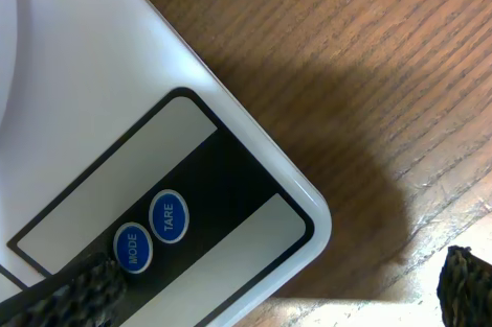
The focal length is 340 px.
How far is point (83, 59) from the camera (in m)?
0.086
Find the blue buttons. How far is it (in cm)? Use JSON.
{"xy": [169, 216], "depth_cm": 9.2}
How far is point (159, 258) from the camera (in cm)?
9.4
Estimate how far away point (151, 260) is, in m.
0.094
